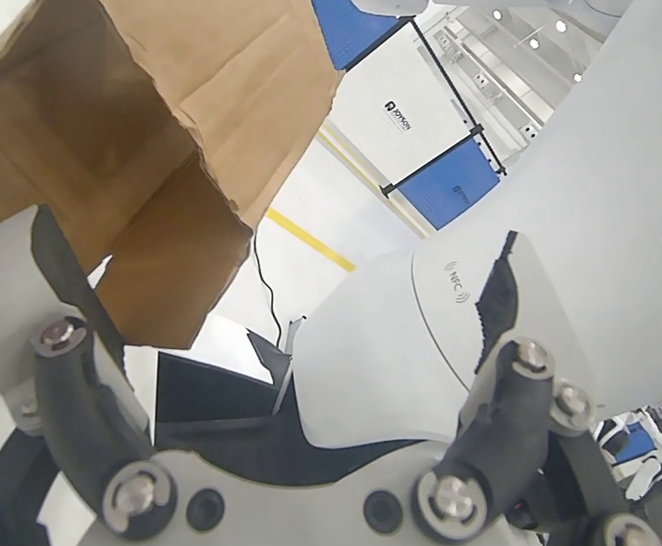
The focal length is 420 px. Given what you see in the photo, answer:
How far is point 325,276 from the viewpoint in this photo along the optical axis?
2173 millimetres

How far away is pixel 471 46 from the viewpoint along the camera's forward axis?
5.57m

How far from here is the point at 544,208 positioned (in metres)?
0.32

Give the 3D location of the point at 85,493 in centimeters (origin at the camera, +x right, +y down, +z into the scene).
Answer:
(-3.7, 3.3, 6.3)

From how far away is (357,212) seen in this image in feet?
10.24

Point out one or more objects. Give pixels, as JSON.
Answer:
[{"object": "carton", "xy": [112, 114]}]

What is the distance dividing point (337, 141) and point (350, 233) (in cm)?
118.7

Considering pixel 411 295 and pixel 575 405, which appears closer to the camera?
pixel 575 405

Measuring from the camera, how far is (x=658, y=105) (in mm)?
255

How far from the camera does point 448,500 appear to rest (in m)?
0.06

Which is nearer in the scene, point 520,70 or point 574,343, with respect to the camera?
point 574,343

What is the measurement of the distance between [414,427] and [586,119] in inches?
11.01

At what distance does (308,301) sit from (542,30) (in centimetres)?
592.0

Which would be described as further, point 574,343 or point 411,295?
point 411,295

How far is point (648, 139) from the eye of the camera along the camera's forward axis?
0.853 feet

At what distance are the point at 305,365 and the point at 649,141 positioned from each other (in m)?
0.36

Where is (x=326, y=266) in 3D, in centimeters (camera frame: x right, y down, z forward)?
(-2.5, -3.7, 225.2)

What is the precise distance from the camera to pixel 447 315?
14.20 inches
